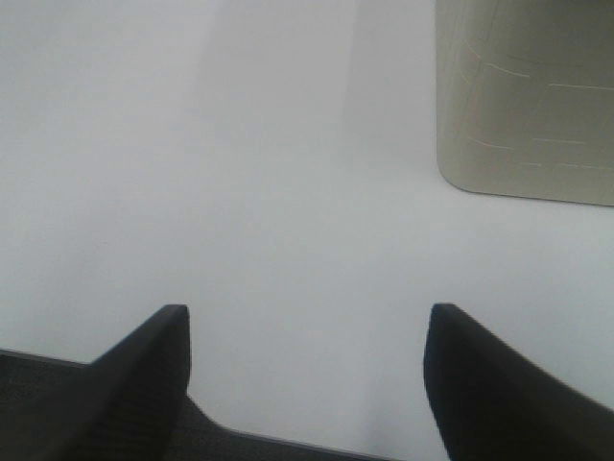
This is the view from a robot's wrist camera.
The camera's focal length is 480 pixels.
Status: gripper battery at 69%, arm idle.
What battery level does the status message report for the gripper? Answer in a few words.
69%

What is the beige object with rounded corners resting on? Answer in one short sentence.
It is resting on a white surface.

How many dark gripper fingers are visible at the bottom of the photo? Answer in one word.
Two

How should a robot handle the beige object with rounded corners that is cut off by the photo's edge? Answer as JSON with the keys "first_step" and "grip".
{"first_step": "move the camera to see the whole object", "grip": "gentle but firm"}

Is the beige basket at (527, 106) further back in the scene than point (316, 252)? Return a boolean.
false

